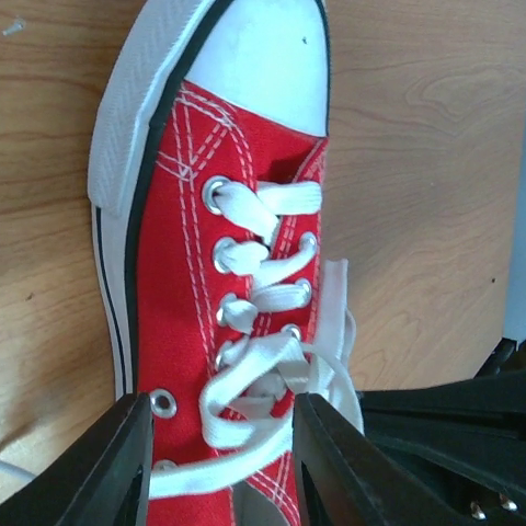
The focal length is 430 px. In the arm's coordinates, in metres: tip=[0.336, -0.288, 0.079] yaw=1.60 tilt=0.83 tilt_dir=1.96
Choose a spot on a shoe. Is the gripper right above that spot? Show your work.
Shoe: pixel (230, 320)
Spot straight below the gripper: (139, 376)
Error right in the image ≈ 0.023 m
Error up in the image ≈ 0.013 m
Image right, in the arm's axes = (cos(yaw), sin(yaw)) = (cos(1.60), sin(1.60)) = (-0.029, 1.000)
Image up, in the arm's axes = (-sin(yaw), cos(yaw)) = (-1.000, -0.029)
Move = error right · image right + error up · image up = 0.023 · (-0.029, 1.000) + 0.013 · (-1.000, -0.029) = (-0.014, 0.023) m
Target = tip + move = (0.336, -0.288) + (-0.014, 0.023) = (0.322, -0.265) m
Length of the move = √((-0.014)² + 0.023²) = 0.027 m
Lined up (within 0.02 m)? 0.027 ≥ 0.02, so no
